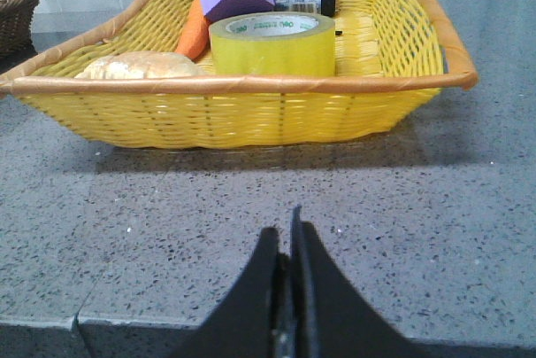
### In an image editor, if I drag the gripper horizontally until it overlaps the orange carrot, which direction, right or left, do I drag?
left

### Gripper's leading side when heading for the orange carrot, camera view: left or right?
left

